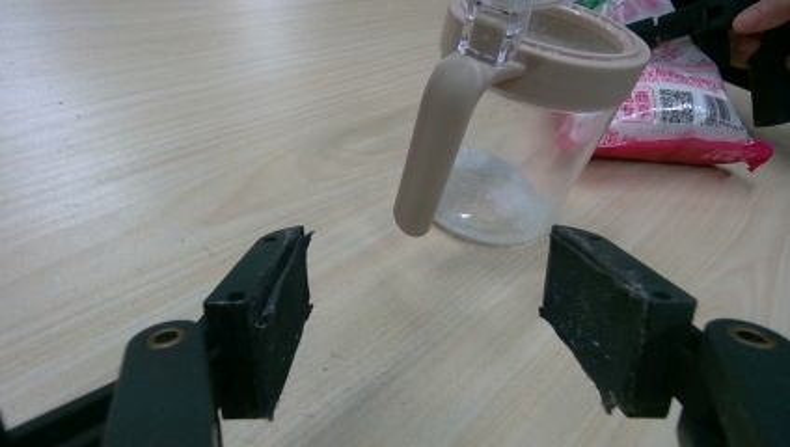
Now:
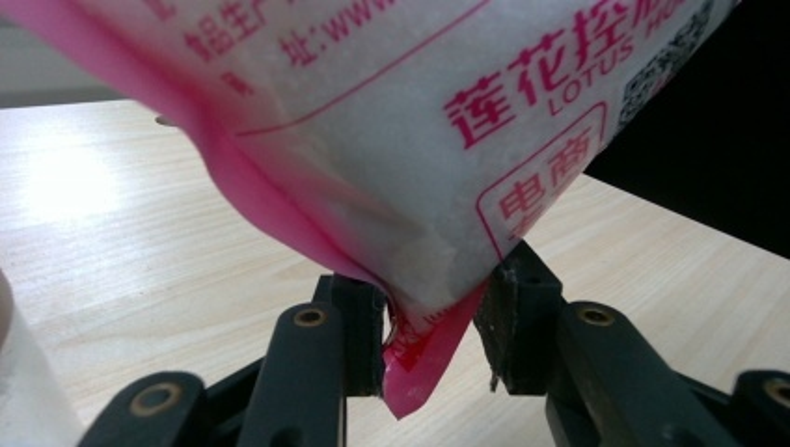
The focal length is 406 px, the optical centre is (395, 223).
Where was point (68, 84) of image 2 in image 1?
out of view
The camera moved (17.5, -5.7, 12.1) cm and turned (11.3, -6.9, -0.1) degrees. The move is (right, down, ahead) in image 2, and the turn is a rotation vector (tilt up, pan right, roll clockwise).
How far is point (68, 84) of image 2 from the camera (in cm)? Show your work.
In image 1: out of view, so can't triangulate
Depth by eye ≈ 124.9 cm
